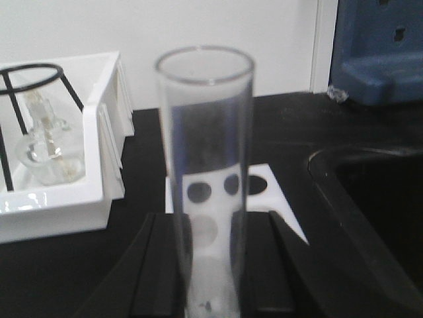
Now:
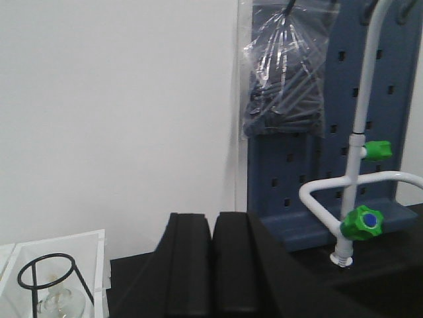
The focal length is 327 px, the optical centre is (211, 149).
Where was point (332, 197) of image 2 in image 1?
out of view
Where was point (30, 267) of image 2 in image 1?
[1, 75]
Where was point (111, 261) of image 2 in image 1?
[137, 112]
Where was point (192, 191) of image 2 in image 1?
[250, 12]
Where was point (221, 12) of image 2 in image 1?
out of view
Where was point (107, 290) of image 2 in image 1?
[128, 139]
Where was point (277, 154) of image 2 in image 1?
out of view
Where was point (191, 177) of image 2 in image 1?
out of view
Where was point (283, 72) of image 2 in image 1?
out of view
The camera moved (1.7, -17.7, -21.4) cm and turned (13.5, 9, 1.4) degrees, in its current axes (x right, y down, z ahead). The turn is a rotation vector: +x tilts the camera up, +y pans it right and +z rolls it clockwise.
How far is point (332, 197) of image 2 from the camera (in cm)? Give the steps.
Same point in image 1: out of view, so can't triangulate
Estimated depth ≈ 80.3 cm
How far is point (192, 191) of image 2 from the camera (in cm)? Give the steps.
Same point in image 1: (250, 12)
Lens distortion: small
With the camera's turn undone = (250, 12) rotated by (-13.5, -9, -1.4) degrees = (195, 96)
Disparity in y = 96 - 191 = -95 px
Pixels from centre = 96 - 149 = -53 px
Depth = (focal length * move down - pixels from centre * move ahead) / disparity = (327 * (-17.7) - (-53) * (-21.4)) / (-95) = (-5787.9 - 1134.2) / (-95) = -6922.1 / (-95) = 72.9 cm
